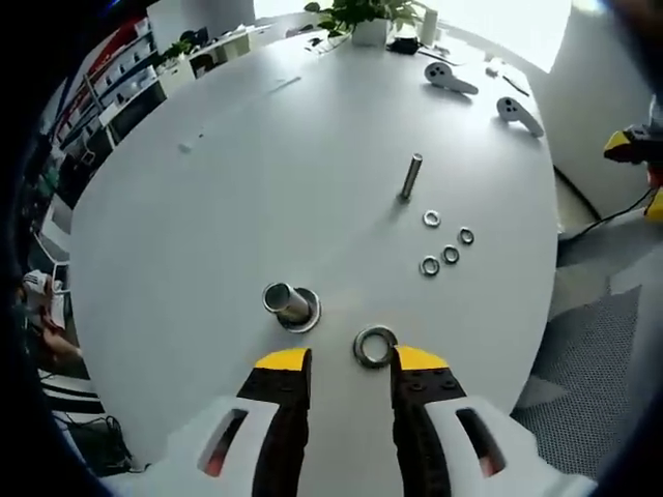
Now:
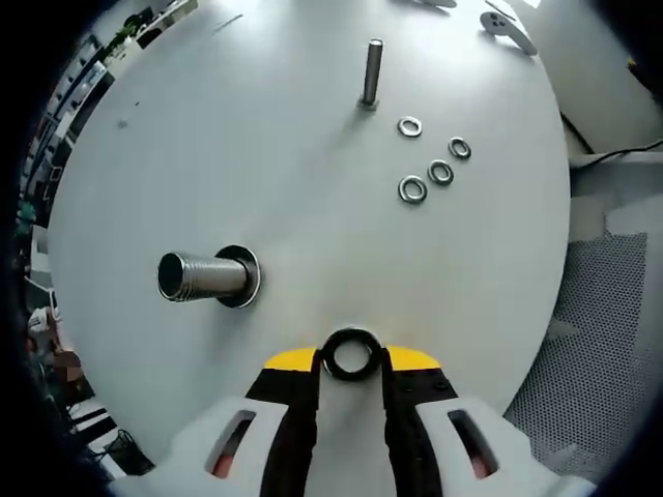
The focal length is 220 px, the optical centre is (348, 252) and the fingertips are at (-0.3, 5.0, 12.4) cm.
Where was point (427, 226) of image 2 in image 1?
[437, 294]
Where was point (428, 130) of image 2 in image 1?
[444, 222]
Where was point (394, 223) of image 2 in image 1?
[414, 289]
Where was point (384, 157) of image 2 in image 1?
[411, 240]
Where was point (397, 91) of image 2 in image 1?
[425, 186]
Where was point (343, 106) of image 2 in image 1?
[386, 196]
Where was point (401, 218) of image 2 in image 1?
[419, 286]
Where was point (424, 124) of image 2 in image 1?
[441, 217]
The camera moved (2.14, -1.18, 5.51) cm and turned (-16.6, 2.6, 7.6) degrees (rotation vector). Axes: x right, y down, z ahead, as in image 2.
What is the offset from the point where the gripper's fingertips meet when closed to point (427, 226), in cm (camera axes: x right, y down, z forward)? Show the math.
In image 1: (437, 294)
Lens distortion: small
Corrected for the turn = (437, 294) rotated by (16.6, -2.6, -7.6) degrees = (426, 218)
Parallax in y = 218 − 226 = -8 px, too small to triangulate
Depth ≈ 13.0 cm
Right of the camera ≈ 4.9 cm
Down from the camera ≈ -1.6 cm
From the fingertips = (right, down, depth) − fingertips = (4.9, -1.6, 13.0) − (-0.3, 5.0, 12.4) = (5.2, -6.6, 0.6) cm
Would closing now pinch that exact spot? no
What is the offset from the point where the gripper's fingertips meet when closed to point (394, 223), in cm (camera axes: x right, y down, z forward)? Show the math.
In image 1: (414, 289)
Lens distortion: small
Corrected for the turn = (414, 289) rotated by (16.6, -2.6, -7.6) degrees = (403, 217)
Parallax in x = 403 − 394 = 9 px, too small to triangulate
Depth ≈ 13.0 cm
Right of the camera = (x − centre x) × depth ÷ focal length = (394 − 348) × 13.0 ÷ 220 = 2.7 cm
Down from the camera = (y − centre y) × depth ÷ focal length = (223 − 252) × 13.0 ÷ 220 = -1.7 cm
From the fingertips = (right, down, depth) − fingertips = (2.7, -1.7, 13.0) − (-0.3, 5.0, 12.4) = (3.0, -6.7, 0.6) cm
Would closing now pinch that exact spot? no
